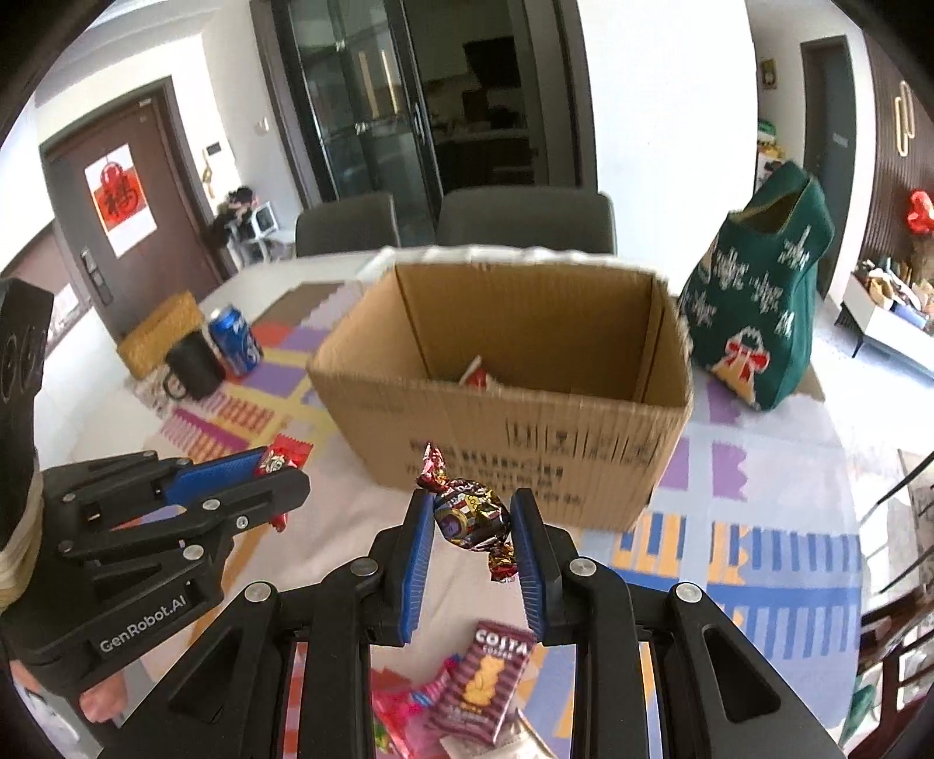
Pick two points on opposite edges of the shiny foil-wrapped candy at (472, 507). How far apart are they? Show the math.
Actual size ≈ 2.1 cm
Edge pixels: (446, 539), (490, 488)
Apparent size = √((490 − 446)² + (539 − 488)²) = 67 px
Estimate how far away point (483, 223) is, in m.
0.667
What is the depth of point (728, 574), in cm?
20.6
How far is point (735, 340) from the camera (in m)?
0.280
